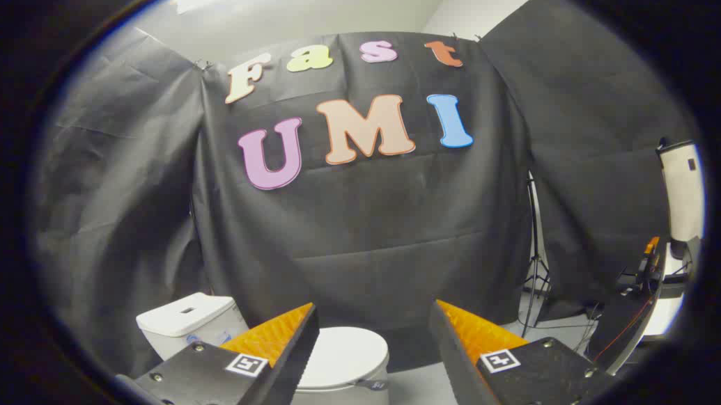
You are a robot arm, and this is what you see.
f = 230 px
1. How far is the black cloth wall located at 371,239 from me, looking through this camera? No need to be exact.
Estimated at 33 inches.
2. Estimate depth: the point at 468,209. No need to be exact.
Around 32 inches.
3. Tell me the distance from the viewpoint to the point at 262,237. No need to be exact.
It's 34 inches away.
4. Need depth of the point at 373,176 from the camera. No need to be exact.
Estimated at 34 inches.
5. Tell me the distance from the camera to the point at 416,257. No need to be exact.
Around 32 inches.
6. Which is farther out, the point at 212,115 or the point at 430,339?
The point at 212,115, by depth.
7. Tell me if the point at 435,132 is nearer to the camera than 46 inches. Write 1 for yes and 0 for no.
1
